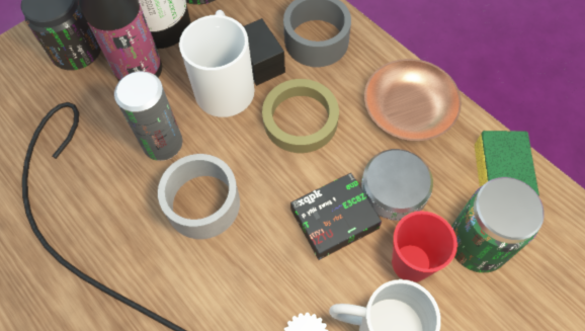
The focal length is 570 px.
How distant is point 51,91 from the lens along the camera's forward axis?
2.597 ft

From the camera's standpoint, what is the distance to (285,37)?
0.791 meters

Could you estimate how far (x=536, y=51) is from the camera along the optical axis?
1.675 meters

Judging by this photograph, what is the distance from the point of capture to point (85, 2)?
650 mm

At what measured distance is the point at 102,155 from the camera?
0.748 metres

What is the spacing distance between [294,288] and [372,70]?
32.6 centimetres

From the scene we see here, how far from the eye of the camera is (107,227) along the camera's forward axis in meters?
0.706

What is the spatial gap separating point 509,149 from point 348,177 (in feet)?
0.662

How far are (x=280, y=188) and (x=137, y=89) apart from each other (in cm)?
21.6

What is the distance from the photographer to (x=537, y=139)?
155.0 centimetres

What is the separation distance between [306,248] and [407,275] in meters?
0.125

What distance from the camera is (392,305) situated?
0.657m

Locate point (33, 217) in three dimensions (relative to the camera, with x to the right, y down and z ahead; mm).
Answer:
(-320, 64, 713)

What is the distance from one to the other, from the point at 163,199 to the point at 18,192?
0.672 feet

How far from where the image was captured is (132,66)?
2.441ft

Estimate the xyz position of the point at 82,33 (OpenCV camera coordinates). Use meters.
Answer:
(-0.280, -0.176, 0.755)

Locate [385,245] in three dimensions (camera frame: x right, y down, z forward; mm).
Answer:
(112, 96, 691)
